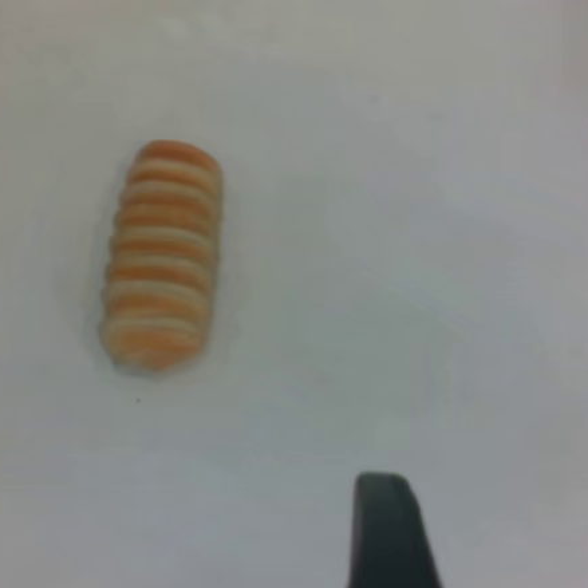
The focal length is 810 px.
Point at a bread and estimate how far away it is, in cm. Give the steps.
Location: (162, 256)
Edges: (149, 371), (178, 141)
Span in pixels = √((178 - 149)² + (371 - 141)²) = 232 px
Actual span ≈ 14.2 cm
Distance = focal length × actual span / span in pixels = 810 × 14.2 / 232 = 49.6 cm
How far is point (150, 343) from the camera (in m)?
0.441
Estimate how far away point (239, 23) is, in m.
0.585
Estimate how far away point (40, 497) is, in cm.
43.1
